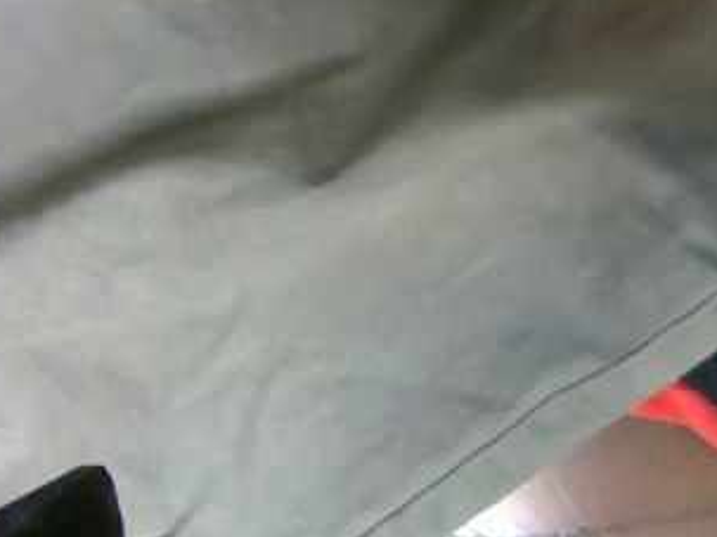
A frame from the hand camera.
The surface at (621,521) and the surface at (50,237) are 18.4 cm apart.
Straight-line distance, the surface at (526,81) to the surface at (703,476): 12.6 cm.
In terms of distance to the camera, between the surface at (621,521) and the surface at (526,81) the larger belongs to the surface at (621,521).
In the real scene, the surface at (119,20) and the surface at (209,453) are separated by 12.4 cm, point to point.
